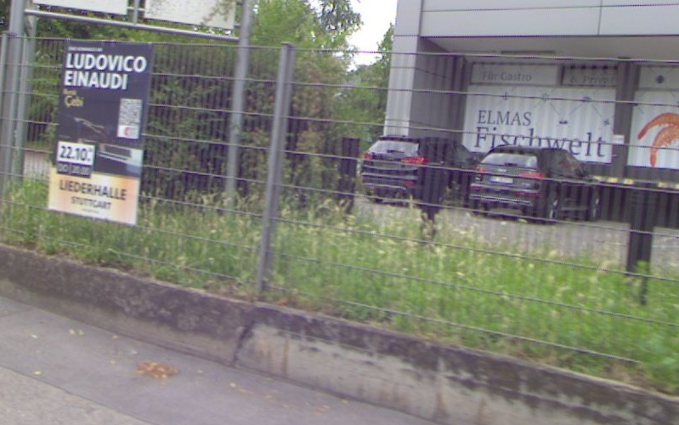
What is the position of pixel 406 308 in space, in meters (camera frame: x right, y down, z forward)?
(0.38, 0.54, 4.99)

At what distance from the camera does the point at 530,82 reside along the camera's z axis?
25.0 m

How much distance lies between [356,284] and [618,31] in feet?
56.9

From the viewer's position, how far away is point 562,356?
454 cm

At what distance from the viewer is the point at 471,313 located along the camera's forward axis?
5.17 meters

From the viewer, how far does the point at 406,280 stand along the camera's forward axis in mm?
5627

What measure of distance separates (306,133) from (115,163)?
3.49 m

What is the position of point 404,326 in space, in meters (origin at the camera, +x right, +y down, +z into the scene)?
(0.36, 0.63, 4.87)

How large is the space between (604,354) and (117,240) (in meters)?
3.41

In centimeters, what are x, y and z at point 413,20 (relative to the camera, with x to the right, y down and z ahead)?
(203, -520, 2364)

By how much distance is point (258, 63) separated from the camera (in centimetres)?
866

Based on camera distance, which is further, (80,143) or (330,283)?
(80,143)

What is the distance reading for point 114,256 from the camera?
578 cm

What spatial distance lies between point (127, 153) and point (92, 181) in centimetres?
40

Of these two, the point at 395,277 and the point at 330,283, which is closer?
the point at 330,283

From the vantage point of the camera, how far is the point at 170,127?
7.80 meters

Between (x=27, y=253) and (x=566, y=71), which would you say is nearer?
(x=27, y=253)

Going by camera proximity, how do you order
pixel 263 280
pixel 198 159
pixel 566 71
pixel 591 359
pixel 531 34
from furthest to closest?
pixel 566 71 > pixel 531 34 > pixel 198 159 > pixel 263 280 > pixel 591 359

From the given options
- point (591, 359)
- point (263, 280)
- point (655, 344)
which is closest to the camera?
point (591, 359)

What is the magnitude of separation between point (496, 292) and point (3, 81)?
389cm

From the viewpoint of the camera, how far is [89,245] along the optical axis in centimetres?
583

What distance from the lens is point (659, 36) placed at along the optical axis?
67.3ft

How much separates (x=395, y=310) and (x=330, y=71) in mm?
3771
